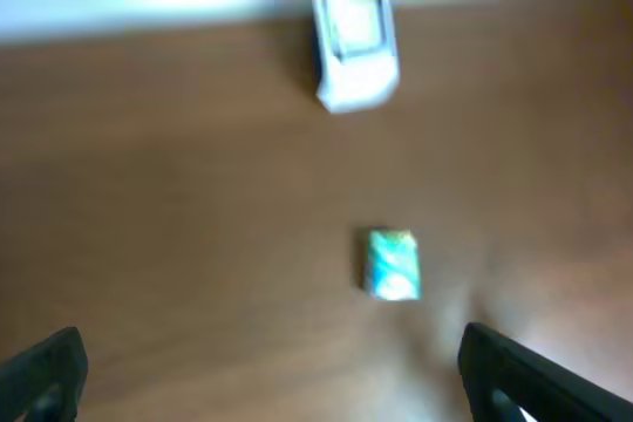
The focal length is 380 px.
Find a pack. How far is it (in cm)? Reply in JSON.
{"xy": [392, 264], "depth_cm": 45.2}
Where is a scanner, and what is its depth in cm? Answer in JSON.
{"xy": [355, 53], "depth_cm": 44.1}
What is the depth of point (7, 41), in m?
0.436
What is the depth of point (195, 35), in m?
0.479
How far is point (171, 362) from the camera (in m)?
0.418
